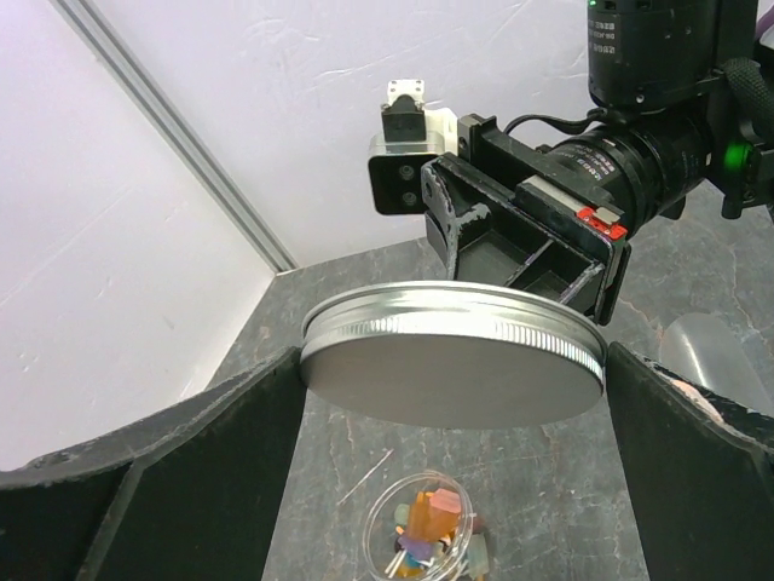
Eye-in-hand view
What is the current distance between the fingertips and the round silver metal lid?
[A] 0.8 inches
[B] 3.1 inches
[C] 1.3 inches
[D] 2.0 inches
[A] 0.8 inches
